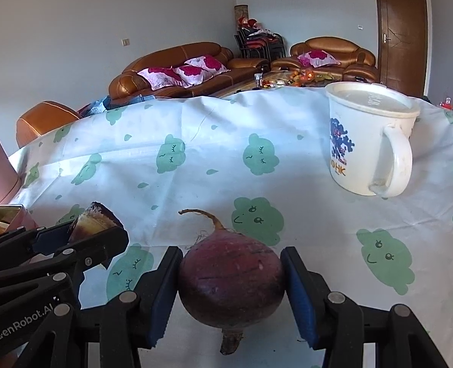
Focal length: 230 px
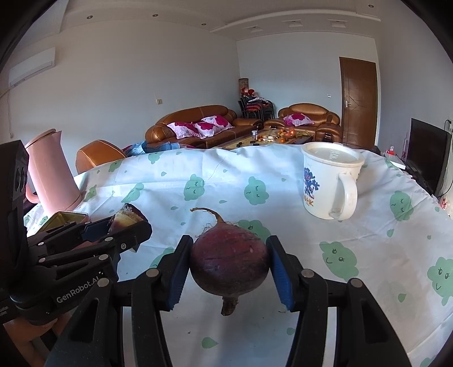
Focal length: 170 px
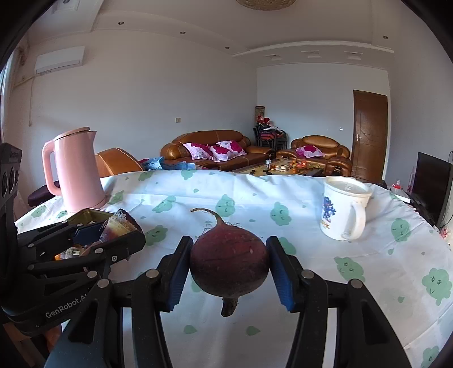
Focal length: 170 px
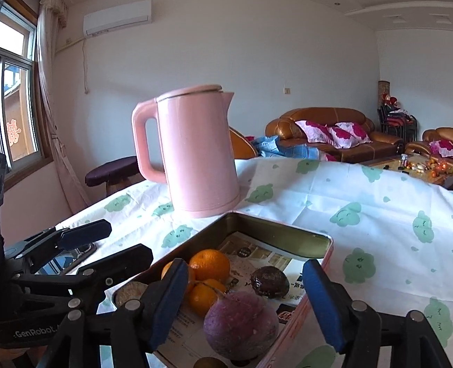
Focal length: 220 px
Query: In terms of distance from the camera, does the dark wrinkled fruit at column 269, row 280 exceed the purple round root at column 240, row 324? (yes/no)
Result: yes
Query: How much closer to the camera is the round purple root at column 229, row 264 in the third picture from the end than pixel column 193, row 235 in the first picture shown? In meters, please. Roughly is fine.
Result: 0.11 metres
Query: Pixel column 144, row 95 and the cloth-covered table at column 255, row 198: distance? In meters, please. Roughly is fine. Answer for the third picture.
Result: 2.73 metres
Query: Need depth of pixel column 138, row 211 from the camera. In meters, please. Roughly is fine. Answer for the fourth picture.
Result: 0.44 metres
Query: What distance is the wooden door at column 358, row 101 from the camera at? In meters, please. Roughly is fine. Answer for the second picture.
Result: 2.54 metres
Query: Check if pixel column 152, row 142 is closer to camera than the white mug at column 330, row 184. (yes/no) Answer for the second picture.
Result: no
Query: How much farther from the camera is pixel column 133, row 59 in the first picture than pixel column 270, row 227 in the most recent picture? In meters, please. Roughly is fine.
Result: 2.19 metres
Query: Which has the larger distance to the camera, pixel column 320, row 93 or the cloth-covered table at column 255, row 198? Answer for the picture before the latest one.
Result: pixel column 320, row 93
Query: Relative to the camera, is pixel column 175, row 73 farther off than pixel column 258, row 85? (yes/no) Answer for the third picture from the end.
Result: no
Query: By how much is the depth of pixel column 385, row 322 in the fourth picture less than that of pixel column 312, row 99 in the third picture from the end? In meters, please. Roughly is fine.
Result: 3.09 metres
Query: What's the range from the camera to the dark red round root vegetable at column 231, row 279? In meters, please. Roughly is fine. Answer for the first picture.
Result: 0.09 metres
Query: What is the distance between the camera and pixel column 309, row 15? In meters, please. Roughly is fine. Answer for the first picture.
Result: 2.98 metres
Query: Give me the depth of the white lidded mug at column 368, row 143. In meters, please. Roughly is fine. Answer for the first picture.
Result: 0.17 metres
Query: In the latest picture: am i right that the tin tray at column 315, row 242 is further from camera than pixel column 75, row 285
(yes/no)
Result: yes
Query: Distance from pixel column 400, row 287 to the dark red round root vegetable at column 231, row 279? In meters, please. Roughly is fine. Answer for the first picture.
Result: 0.13 metres
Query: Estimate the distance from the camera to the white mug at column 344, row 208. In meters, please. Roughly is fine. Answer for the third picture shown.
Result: 0.24 metres
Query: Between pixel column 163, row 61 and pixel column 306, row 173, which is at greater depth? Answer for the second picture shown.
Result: pixel column 163, row 61
